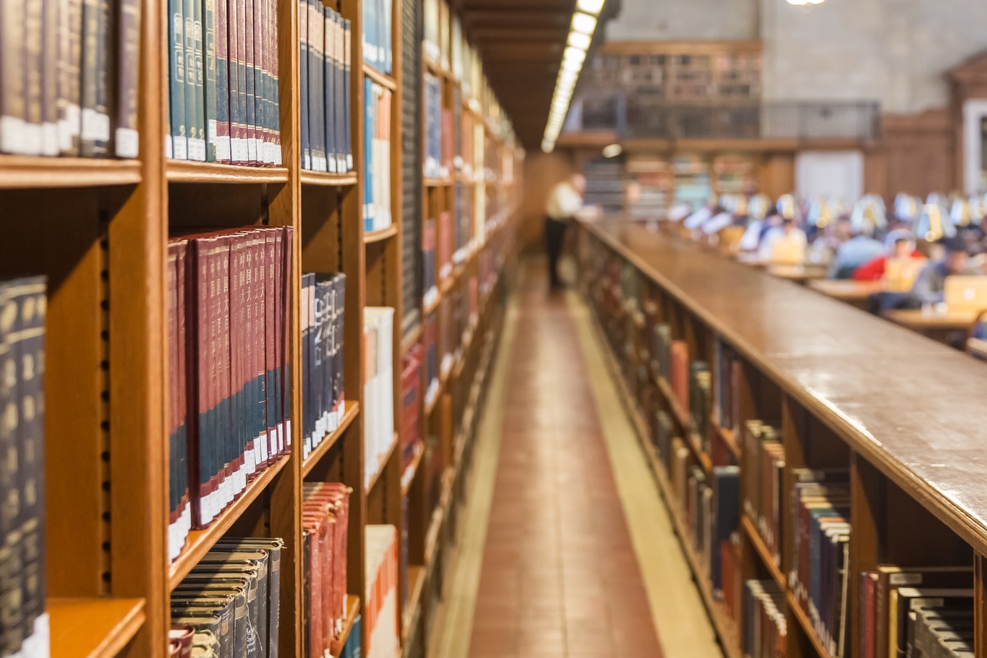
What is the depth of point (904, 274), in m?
8.34
